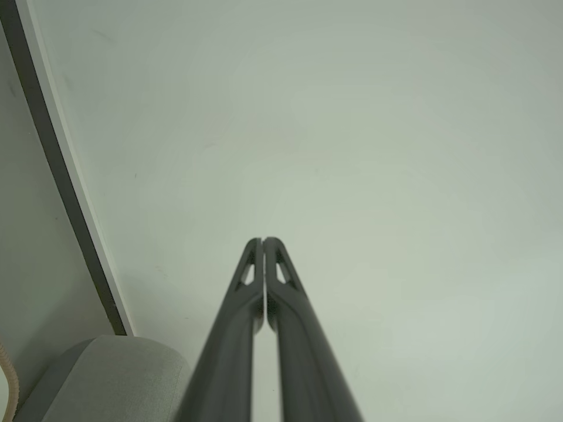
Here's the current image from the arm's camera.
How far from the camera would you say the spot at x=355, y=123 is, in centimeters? roughly 61.6 cm
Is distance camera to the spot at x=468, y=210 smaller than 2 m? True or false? true
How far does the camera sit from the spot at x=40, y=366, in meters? roughly 0.583 m
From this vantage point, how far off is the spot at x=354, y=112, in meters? roughly 0.605 m
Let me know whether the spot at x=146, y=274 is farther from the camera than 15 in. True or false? true
